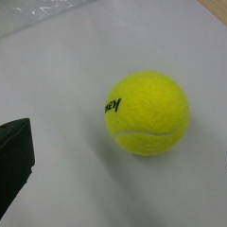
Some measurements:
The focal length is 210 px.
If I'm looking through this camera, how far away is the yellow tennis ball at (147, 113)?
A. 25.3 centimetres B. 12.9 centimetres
B. 12.9 centimetres

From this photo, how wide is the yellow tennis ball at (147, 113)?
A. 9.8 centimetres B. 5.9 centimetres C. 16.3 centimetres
B. 5.9 centimetres

